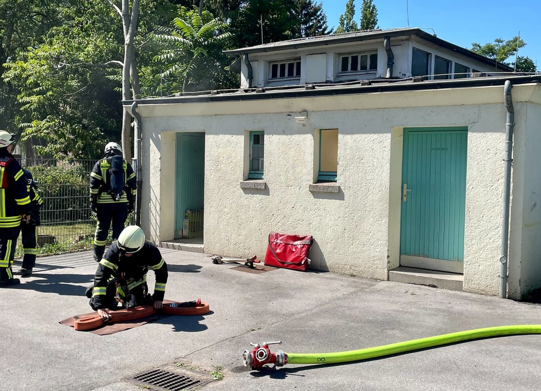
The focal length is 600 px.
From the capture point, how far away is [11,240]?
31.4 ft

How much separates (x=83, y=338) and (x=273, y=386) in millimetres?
2682

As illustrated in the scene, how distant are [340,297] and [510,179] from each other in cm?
316

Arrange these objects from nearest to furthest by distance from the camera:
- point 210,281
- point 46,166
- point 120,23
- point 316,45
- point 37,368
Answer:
point 37,368
point 210,281
point 46,166
point 316,45
point 120,23

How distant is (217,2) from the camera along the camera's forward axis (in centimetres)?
2605

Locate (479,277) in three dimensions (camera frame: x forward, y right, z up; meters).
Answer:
(9.29, 3.30, -1.30)

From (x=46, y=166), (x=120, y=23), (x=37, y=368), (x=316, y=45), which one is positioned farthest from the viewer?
(x=120, y=23)

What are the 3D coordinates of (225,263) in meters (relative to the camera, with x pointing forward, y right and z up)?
(11.99, -0.89, -1.35)

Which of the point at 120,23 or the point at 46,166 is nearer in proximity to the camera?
the point at 46,166

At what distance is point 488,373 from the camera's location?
581 cm

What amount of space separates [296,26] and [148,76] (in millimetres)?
8422

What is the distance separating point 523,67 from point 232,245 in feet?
84.6

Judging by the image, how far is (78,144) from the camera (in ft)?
78.2

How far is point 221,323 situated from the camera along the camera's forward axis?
770 centimetres

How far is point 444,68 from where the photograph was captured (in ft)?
54.6

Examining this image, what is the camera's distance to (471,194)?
939 cm

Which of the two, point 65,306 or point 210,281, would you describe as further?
point 210,281

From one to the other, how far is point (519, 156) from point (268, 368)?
532 cm

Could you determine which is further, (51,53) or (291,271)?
(51,53)

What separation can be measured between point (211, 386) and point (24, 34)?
3563cm

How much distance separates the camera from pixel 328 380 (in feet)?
18.7

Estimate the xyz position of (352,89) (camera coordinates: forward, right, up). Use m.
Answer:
(10.45, 1.45, 1.87)

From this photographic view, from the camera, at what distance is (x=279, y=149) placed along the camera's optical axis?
1181 centimetres
